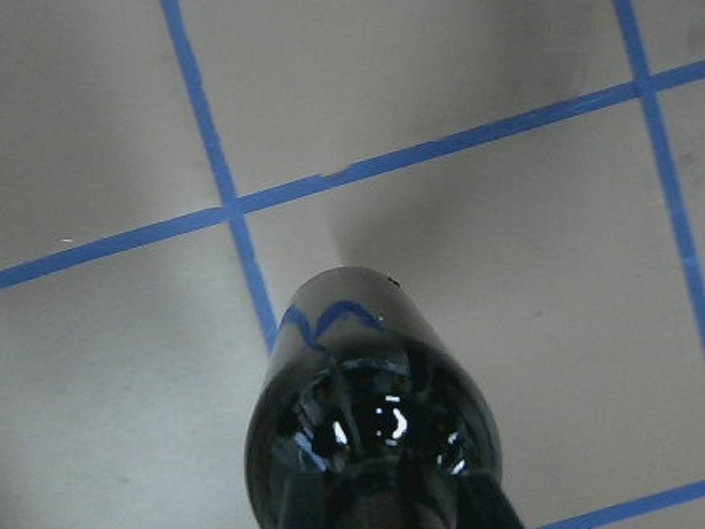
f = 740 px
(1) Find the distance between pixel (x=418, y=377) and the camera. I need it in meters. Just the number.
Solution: 0.194
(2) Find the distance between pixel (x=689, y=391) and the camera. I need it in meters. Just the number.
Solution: 0.443
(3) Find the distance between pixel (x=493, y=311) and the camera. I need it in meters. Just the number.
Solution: 0.435
